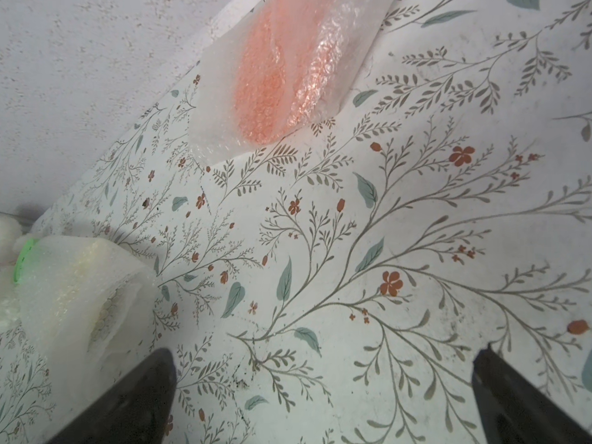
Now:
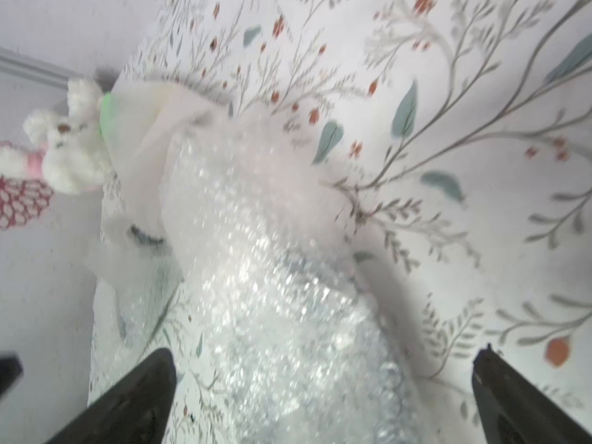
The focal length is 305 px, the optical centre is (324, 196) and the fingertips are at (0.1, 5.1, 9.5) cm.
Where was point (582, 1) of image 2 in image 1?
[367, 226]
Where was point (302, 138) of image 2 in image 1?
[215, 295]
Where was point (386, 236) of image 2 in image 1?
[273, 381]
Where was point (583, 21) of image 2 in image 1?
[369, 238]
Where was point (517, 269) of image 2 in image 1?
[350, 402]
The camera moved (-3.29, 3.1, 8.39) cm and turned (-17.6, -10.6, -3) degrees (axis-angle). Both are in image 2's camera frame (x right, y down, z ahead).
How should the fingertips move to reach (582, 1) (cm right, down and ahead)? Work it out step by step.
Match in image 1: (367, 226)
Lens distortion: small
Corrected for the turn = (367, 226) rotated by (17.6, 10.6, 3) degrees = (429, 134)
Parallax in x = 429 - 582 = -153 px
Pixels from centre = 429 - 324 = 105 px
Depth = (focal length · move right - pixels from centre · move ahead) / parallax = (305 · (-3.29) - 105 · 8.39) / (-153) = (-1003.45 - 880.95) / (-153) = -1884.4 / (-153) = 12.3 cm
Right of the camera ≈ 10.5 cm
Down from the camera ≈ -7.3 cm
Offset = (right, down, depth) - fingertips = (10.5, -7.3, 12.3) - (0.1, 5.1, 9.5) = (10.4, -12.4, 2.8) cm
Between the fingers? no
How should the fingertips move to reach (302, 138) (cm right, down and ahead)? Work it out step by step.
Match in image 1: (215, 295)
Lens distortion: small, but non-square pixels can throw off triangulation
Estimated depth ≈ 23.5 cm
Right of the camera ≈ -1.7 cm
Down from the camera ≈ -4.1 cm
Offset = (right, down, depth) - fingertips = (-1.7, -4.1, 23.5) - (0.1, 5.1, 9.5) = (-1.8, -9.2, 14.0) cm
Between the fingers? no
